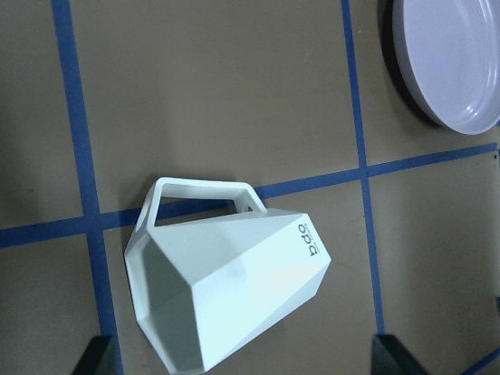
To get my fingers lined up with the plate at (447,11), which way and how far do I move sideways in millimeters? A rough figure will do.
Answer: Best guess: 228 mm right.
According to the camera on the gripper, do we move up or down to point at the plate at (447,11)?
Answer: Up, in its own frame.
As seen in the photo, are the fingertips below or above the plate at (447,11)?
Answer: In the photo, the fingertips are below the plate at (447,11).
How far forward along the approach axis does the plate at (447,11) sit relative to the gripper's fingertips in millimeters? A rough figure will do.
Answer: 290 mm in the pointing direction.
